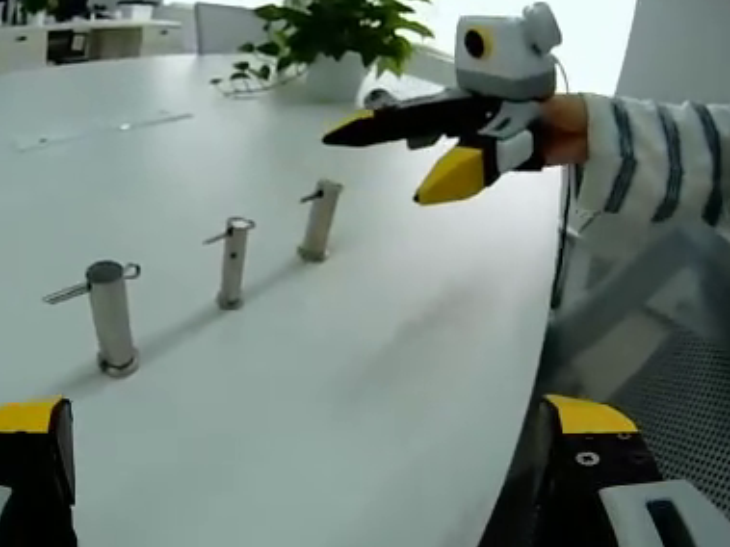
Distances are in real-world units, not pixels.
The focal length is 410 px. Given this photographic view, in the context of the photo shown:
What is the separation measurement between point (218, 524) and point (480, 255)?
1.183ft

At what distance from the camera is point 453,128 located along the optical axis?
30.1 centimetres

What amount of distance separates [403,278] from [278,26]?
77.7cm

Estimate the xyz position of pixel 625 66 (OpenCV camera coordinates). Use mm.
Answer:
(1561, -1092, 1762)

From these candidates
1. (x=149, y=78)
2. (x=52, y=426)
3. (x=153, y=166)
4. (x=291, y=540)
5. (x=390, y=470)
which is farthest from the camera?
(x=149, y=78)

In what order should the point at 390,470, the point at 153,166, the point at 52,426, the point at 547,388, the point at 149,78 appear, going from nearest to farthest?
the point at 52,426, the point at 390,470, the point at 547,388, the point at 153,166, the point at 149,78

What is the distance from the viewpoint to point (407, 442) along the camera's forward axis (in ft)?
0.717

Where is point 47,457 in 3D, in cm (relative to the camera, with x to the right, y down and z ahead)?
(-6.8, 4.5, 6.3)

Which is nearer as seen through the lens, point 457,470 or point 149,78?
point 457,470

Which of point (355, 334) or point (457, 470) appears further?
point (355, 334)

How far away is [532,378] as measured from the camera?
0.944 ft

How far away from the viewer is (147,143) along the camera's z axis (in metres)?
0.446

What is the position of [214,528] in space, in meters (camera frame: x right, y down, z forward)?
(-0.060, 0.117, 0.147)

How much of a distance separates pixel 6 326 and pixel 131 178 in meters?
0.235

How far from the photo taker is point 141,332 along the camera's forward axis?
221mm

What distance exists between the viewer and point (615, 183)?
279mm

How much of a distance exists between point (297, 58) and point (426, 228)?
550 mm

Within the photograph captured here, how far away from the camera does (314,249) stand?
1.093 ft

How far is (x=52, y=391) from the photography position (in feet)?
0.539

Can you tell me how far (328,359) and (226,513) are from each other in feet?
0.393

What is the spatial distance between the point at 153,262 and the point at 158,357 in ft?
0.309

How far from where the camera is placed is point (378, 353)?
0.271 meters

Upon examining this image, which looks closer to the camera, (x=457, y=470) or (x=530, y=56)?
(x=457, y=470)
